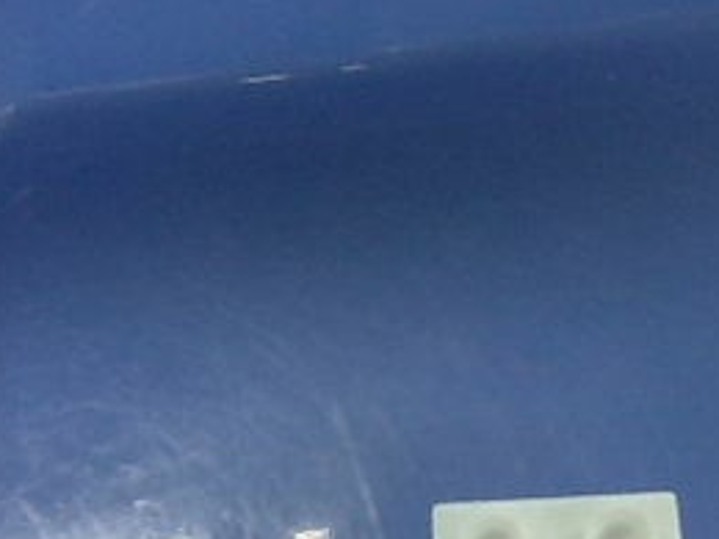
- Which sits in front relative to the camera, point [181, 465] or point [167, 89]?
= point [181, 465]
